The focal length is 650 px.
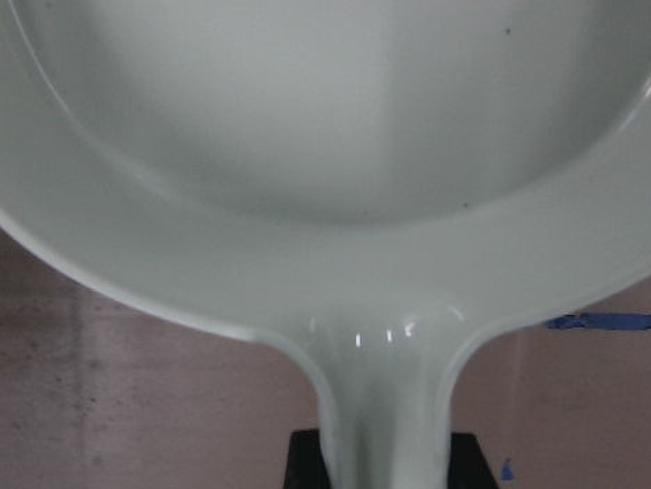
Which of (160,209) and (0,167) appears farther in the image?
(160,209)

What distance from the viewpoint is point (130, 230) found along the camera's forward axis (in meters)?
0.19

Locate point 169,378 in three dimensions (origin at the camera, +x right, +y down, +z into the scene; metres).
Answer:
(-0.088, 0.075, 0.368)

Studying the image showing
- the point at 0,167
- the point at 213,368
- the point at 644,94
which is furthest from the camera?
the point at 213,368

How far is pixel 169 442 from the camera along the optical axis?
1.239 feet

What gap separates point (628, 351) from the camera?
14.52 inches

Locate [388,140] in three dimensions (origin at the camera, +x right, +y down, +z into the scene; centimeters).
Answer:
(2.0, -3.3, 20.7)

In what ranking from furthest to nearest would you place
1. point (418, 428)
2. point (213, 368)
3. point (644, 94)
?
point (213, 368), point (644, 94), point (418, 428)

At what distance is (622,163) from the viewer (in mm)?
194

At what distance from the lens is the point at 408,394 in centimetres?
15.3

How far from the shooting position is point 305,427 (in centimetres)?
37.7

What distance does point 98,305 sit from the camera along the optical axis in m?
0.36

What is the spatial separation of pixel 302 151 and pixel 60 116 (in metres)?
0.07

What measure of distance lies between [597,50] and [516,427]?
249mm

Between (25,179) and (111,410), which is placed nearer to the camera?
(25,179)

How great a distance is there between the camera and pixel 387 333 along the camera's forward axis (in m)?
0.17

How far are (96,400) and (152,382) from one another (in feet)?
0.11

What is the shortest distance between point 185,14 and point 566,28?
0.386ft

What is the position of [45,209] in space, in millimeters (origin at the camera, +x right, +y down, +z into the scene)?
(-75, -9, 174)

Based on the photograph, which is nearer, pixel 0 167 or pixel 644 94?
pixel 0 167

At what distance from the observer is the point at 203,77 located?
8.01 inches

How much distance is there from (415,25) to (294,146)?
0.176 ft

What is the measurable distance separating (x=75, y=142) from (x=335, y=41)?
87 mm
